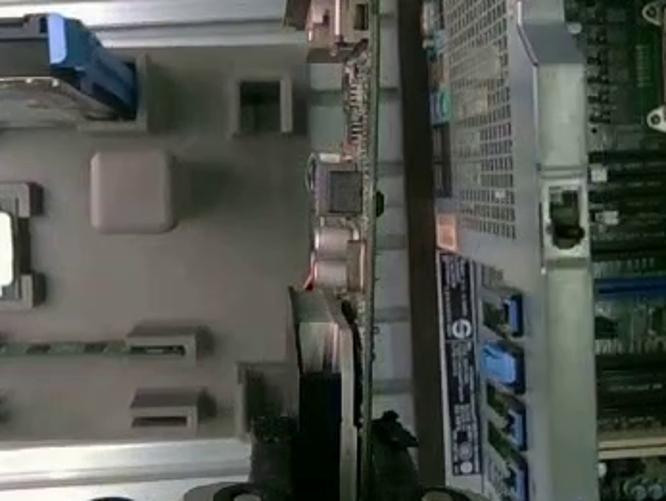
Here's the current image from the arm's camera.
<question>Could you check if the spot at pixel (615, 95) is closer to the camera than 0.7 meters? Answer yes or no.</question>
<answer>Yes</answer>
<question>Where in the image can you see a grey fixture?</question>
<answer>(200, 240)</answer>
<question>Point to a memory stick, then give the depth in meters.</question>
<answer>(47, 348), 0.391 meters</answer>
